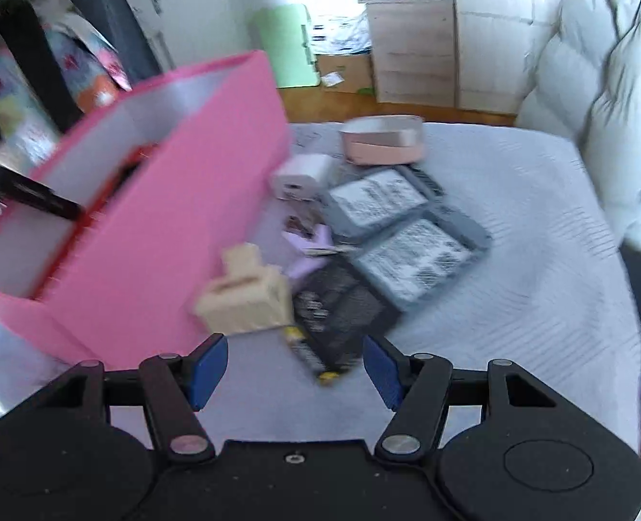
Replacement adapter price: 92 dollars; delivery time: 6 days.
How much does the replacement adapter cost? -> The replacement adapter costs 92 dollars.
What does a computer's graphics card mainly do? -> It renders the images and video that are shown on the screen.
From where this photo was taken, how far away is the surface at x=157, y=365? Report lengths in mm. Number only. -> 85
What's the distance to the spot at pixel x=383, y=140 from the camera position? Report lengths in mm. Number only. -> 268
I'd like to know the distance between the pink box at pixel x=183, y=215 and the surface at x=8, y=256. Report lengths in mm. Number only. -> 202
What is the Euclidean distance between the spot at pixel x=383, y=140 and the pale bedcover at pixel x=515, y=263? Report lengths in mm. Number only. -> 136
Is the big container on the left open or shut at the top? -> Open at the top
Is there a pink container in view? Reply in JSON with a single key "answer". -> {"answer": "yes"}
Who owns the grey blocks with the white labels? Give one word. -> Unknown
